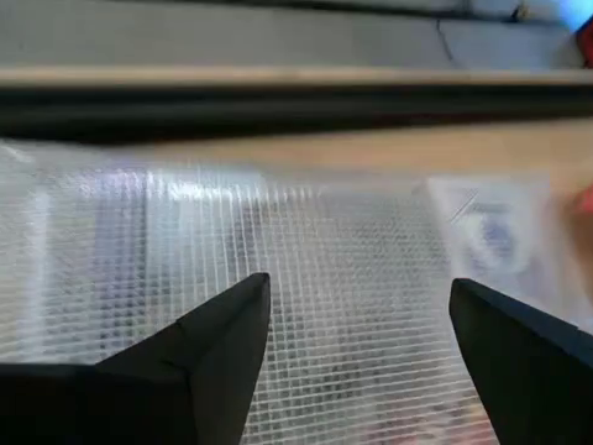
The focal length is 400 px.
Depth to point (257, 95), please. Answer in cm. Reply in plain English. The distance from the camera to point (257, 95) is 19.1 centimetres.
Which sits in front relative to the camera, point (50, 229) or point (209, 76)? Reply in plain English. Checking point (50, 229) against point (209, 76), the one with less depth is point (50, 229).
Looking at this photo, what's the depth of point (557, 239)? Answer in cm. Reply in plain English. From the viewpoint of this photo, point (557, 239) is 22.2 centimetres away.
Can you tell how much farther the camera is from point (571, 101) than from point (383, 413)? Answer in cm. Reply in plain English. Point (571, 101) sits deeper in the scene than point (383, 413), by 10.5 centimetres.
Give me the depth of point (326, 105). Answer in cm. Reply in plain English. In this image, the depth of point (326, 105) is roughly 20.2 centimetres.
